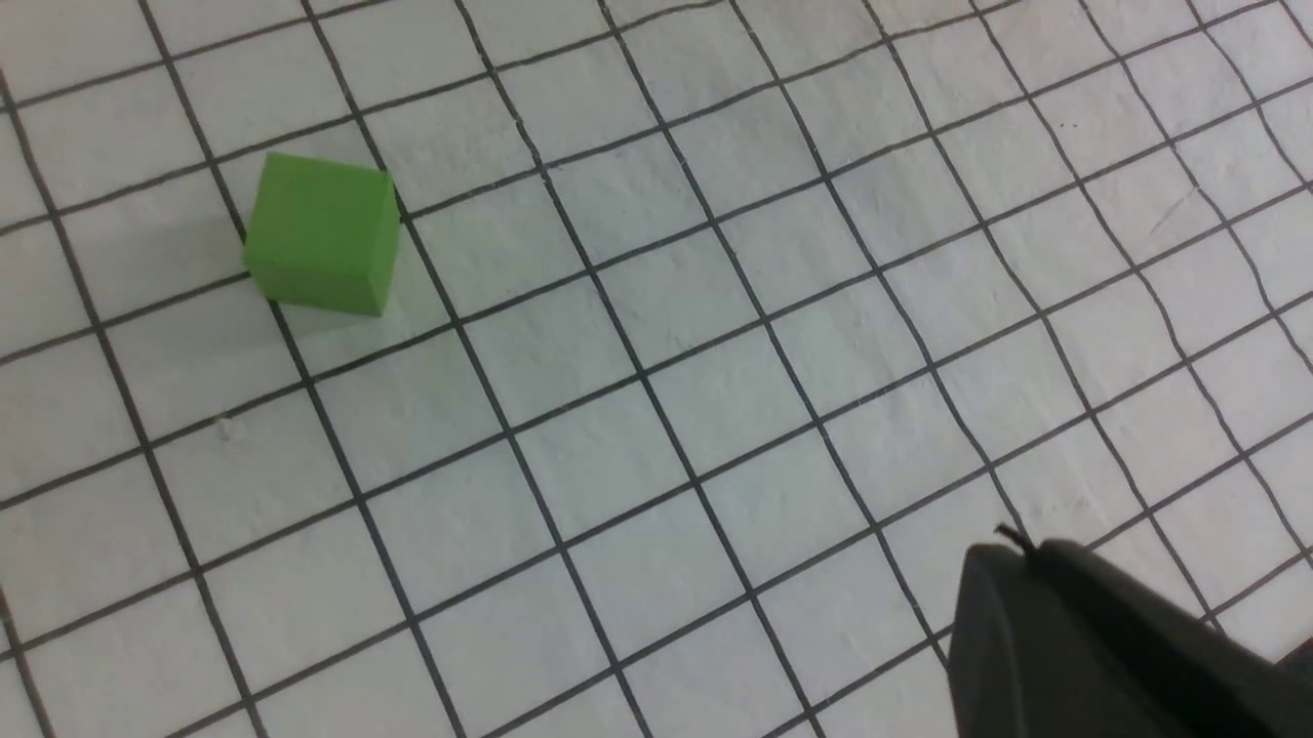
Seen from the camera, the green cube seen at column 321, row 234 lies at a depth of 26 cm.
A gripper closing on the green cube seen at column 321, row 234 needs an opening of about 4 cm.
